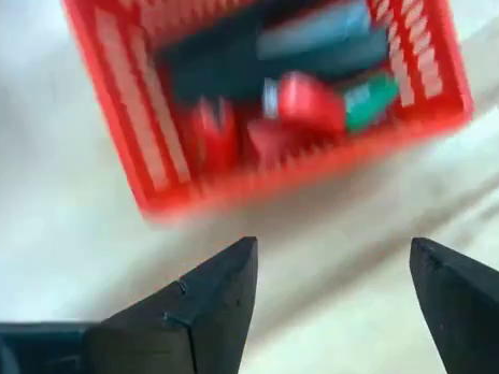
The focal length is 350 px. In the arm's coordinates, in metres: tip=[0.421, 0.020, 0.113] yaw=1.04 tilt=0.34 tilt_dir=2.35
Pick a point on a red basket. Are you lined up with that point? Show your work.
Red basket: at (123, 27)
Going straight down, the gripper lands at: (303, 222)
Offset right in the image ≈ -0.093 m
Offset up in the image ≈ 0.102 m
Image right, in the arm's axes = (cos(yaw), sin(yaw)) = (cos(1.04), sin(1.04)) = (0.506, 0.862)
Image up, in the arm's axes = (-sin(yaw), cos(yaw)) = (-0.862, 0.506)
Move = offset right × image right + offset up × image up = -0.093 × (0.506, 0.862) + 0.102 × (-0.862, 0.506) = (-0.135, -0.029) m
New position = tip + move = (0.421, 0.020) + (-0.135, -0.029) = (0.286, -0.009) m
Distance to move = √((-0.135)² + (-0.029)²) = 0.138 m
Lined up (within 0.02 m)? 0.138 ≥ 0.02, so no
